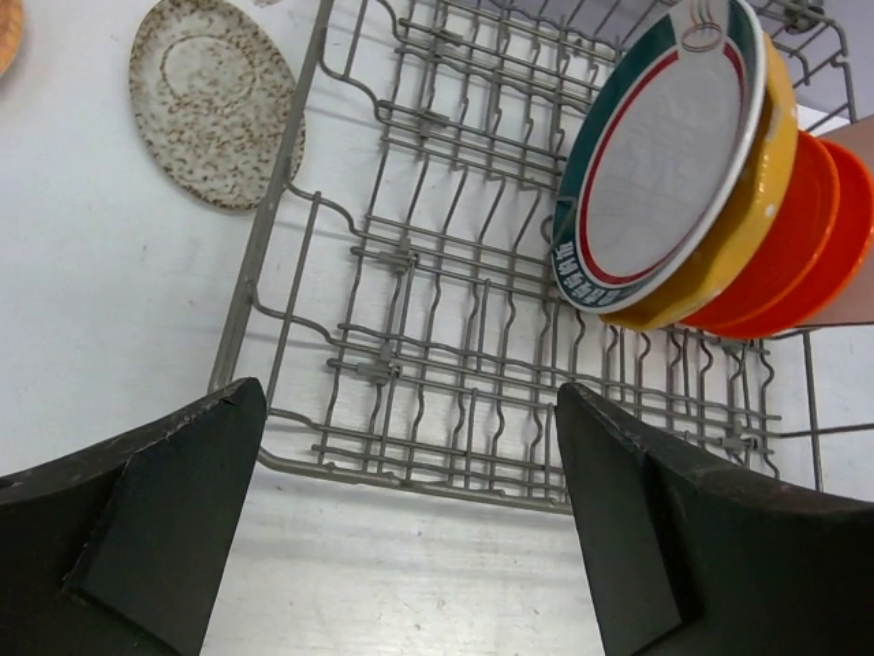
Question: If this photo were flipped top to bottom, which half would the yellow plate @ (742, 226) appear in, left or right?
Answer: right

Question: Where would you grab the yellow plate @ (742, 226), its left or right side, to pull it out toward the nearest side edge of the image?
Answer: right

